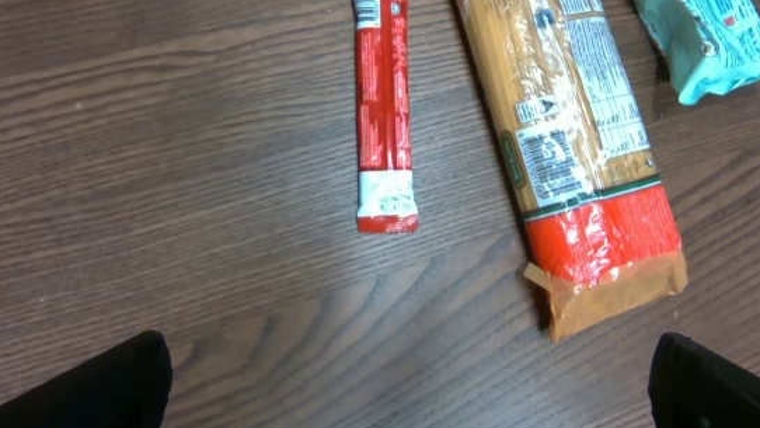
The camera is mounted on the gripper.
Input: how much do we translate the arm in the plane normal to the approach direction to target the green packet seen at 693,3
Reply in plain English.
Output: 17.2 centimetres right and 5.7 centimetres up to line up with the green packet seen at 693,3.
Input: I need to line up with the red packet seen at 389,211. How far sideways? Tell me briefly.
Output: Roughly 0.8 centimetres left.
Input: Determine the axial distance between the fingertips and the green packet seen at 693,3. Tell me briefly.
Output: The green packet seen at 693,3: 22.1 centimetres.
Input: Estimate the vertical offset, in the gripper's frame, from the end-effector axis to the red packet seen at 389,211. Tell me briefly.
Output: Shift 4.5 centimetres down.
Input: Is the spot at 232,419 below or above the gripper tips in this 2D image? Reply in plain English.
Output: The spot at 232,419 appears below the gripper tips in the 2D image.
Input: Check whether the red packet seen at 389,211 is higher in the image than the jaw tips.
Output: Yes.
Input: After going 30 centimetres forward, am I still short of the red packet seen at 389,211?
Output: no
